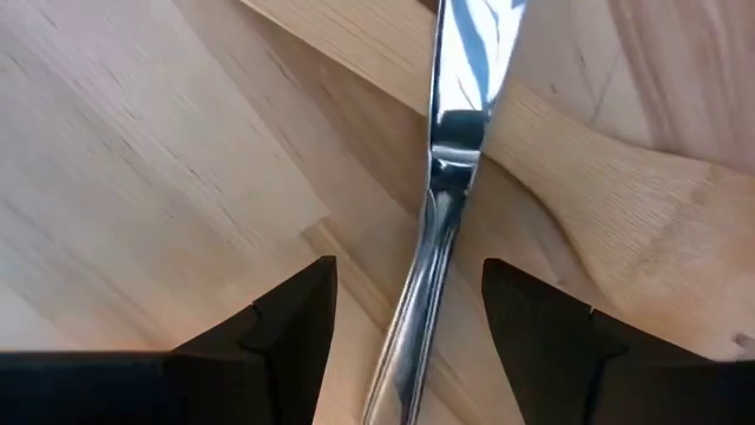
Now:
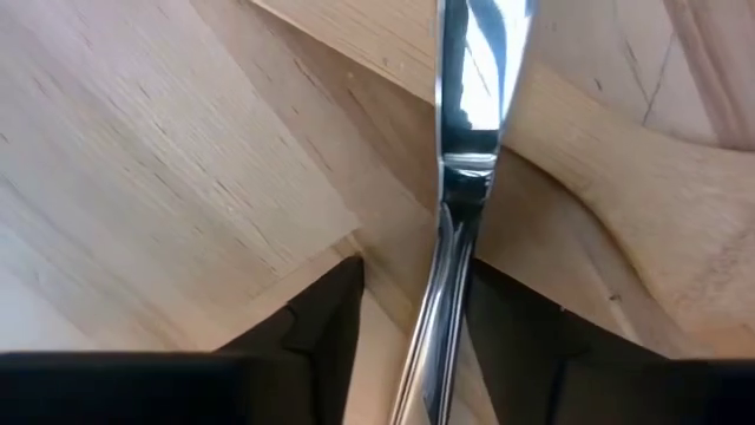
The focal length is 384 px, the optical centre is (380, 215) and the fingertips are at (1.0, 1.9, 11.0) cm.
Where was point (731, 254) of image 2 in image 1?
[660, 244]
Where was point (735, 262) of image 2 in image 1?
[663, 252]
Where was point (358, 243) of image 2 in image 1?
[327, 231]
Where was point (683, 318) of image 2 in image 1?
[619, 300]
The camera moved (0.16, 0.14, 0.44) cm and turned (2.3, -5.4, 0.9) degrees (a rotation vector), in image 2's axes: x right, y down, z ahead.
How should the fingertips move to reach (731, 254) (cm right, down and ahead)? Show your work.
Same point in image 1: (660, 244)
Lens distortion: small
With the camera's turn undone = (660, 244) rotated by (-2.3, 5.4, -0.9) degrees = (722, 257)
Shift in x = 722 - 731 = -9 px, too small to triangulate
Depth ≈ 9.0 cm
Right of the camera ≈ 8.4 cm
Down from the camera ≈ 0.9 cm
From the fingertips = (right, down, depth) - fingertips = (8.4, 0.9, 9.0) - (1.0, 1.9, 11.0) = (7.4, -1.0, -2.0) cm
If I closed now, would that point be between the fingertips? no
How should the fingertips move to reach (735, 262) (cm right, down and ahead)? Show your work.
Same point in image 1: (663, 252)
Lens distortion: small
With the camera's turn undone = (663, 252) rotated by (-2.3, 5.4, -0.9) degrees = (726, 266)
Shift in x = 726 - 735 = -9 px, too small to triangulate
Depth ≈ 9.1 cm
Right of the camera = (x - centre x) × depth / focal length = (735 - 380) × 9.1 / 384 = 8.4 cm
Down from the camera = (y - centre y) × depth / focal length = (262 - 215) × 9.1 / 384 = 1.1 cm
From the fingertips = (right, down, depth) - fingertips = (8.4, 1.1, 9.1) - (1.0, 1.9, 11.0) = (7.4, -0.8, -1.9) cm
If I closed now, would that point be between the fingertips? no
